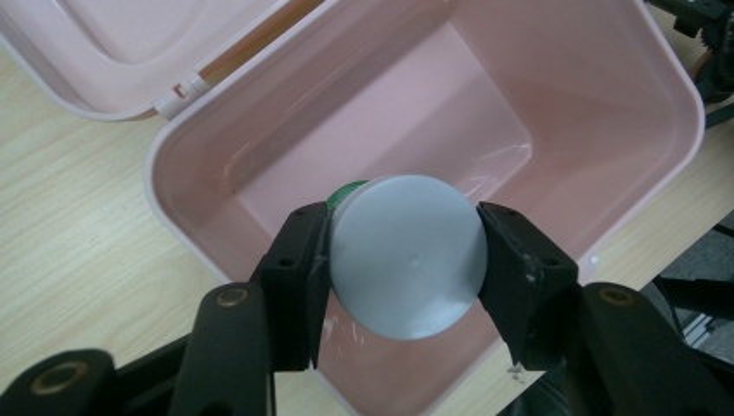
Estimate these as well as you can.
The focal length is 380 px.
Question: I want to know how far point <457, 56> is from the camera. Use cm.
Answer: Point <457, 56> sits about 28.2 cm away.

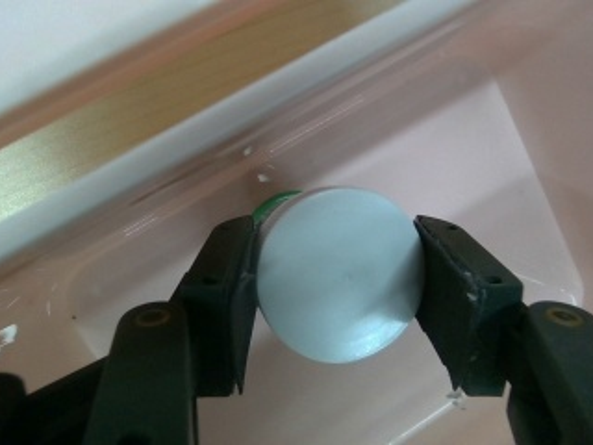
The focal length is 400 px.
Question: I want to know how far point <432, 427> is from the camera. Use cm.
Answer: Point <432, 427> sits about 19.3 cm away.

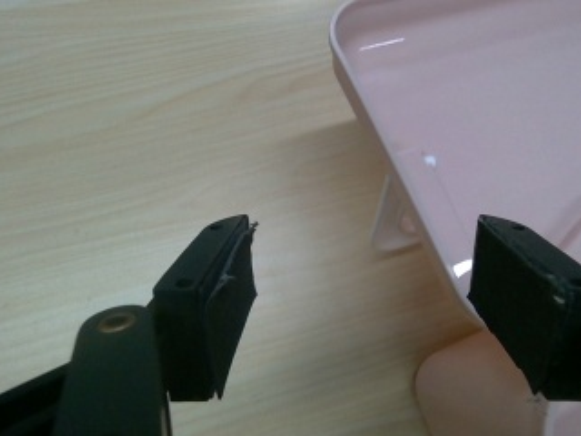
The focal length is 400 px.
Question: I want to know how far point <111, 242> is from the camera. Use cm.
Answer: Point <111, 242> sits about 24.1 cm away.

